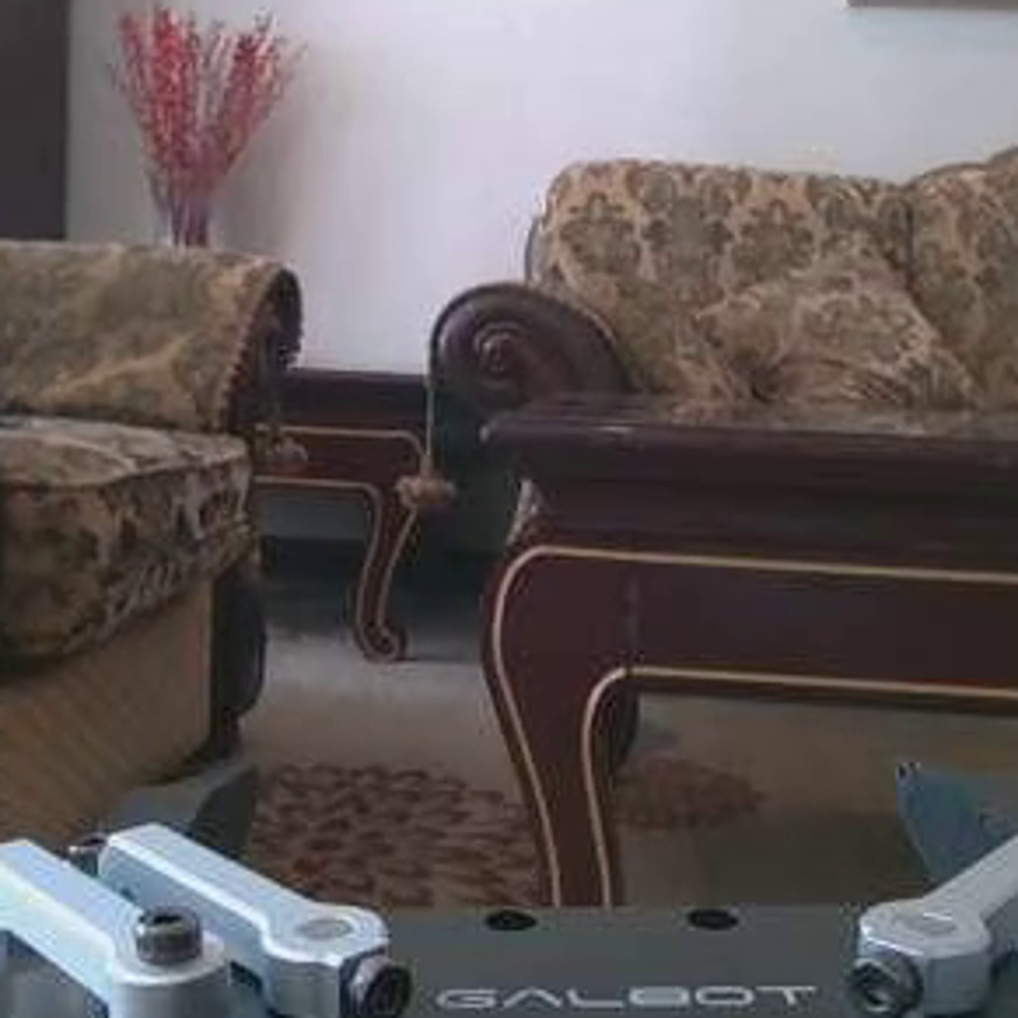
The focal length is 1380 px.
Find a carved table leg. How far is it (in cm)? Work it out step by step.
Pixel: (554, 662)
Opposite edges: (504, 731), (633, 720)
Size in the image = √((633 - 504)² + (731 - 720)²) = 129 px
Real size ≈ 10.5 cm
Depth = focal length × real size / size in the image = 1380 × 10.5 / 129 = 112.3 cm
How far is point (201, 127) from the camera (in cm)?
309.9
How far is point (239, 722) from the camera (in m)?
1.86
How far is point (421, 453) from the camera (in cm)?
240.0
